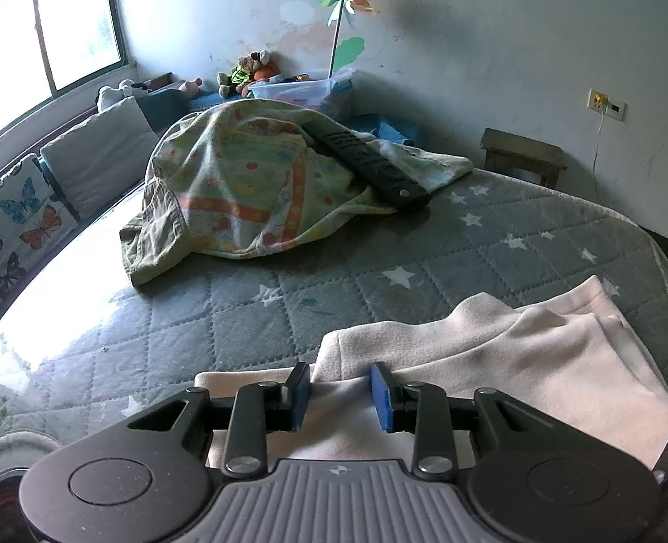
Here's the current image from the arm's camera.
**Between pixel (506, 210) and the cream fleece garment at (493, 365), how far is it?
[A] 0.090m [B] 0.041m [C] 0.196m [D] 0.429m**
C

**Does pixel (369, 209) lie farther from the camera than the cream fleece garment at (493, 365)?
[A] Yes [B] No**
A

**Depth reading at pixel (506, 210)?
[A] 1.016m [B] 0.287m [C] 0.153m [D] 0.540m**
B

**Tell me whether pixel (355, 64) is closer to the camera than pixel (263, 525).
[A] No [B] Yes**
A

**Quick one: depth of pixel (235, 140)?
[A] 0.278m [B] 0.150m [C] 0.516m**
A

